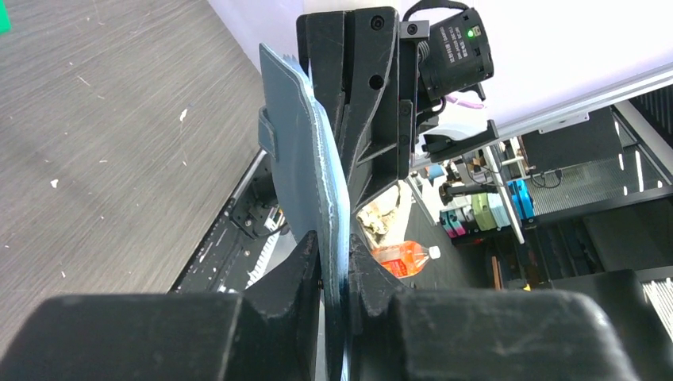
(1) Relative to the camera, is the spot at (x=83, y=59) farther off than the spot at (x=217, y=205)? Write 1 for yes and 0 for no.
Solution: 0
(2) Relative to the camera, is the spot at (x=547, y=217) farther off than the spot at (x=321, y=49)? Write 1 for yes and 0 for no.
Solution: 1
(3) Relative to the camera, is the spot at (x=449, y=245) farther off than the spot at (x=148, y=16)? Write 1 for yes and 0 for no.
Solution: 1
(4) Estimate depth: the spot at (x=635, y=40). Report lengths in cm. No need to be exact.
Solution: It's roughly 65 centimeters from the lens.
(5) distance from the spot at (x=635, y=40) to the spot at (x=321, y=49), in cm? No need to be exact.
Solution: 77 centimeters or so.
